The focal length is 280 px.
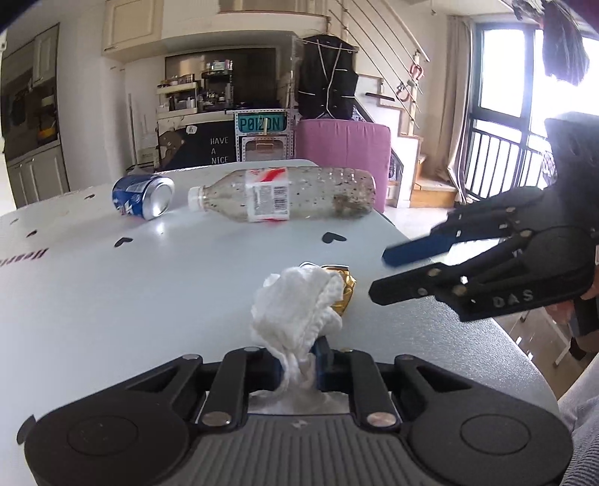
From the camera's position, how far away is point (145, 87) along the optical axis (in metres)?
1.728

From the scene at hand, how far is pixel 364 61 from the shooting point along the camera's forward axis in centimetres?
164.7

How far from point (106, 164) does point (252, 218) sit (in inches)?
80.65

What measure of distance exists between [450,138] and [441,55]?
98.0 centimetres

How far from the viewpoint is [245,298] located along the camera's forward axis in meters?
0.215

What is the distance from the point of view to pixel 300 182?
0.992 ft

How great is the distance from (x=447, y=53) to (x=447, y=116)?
774mm

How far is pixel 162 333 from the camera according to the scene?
0.179 meters

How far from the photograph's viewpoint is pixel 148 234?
308 mm

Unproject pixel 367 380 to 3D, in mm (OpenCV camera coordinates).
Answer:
(23, 36, 86)

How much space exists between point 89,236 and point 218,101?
1924 millimetres

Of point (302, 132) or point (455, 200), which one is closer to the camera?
point (302, 132)

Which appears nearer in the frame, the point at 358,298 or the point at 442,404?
the point at 442,404

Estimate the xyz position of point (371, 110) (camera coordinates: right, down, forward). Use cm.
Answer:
(56.7, -127.1, 188.7)

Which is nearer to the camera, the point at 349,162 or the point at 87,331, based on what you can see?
the point at 87,331

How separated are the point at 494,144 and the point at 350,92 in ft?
5.189

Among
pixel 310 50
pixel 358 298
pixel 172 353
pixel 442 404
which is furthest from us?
pixel 310 50

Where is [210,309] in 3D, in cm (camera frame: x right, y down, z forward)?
(-6.7, 2.9, 20.2)

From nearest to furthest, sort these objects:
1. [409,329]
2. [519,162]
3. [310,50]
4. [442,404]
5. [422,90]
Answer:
[442,404], [409,329], [310,50], [519,162], [422,90]

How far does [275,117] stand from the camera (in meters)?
1.795

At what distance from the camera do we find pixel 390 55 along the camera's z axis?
164.4 cm

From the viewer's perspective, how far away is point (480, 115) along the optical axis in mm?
2100

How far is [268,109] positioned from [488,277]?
2.034 meters
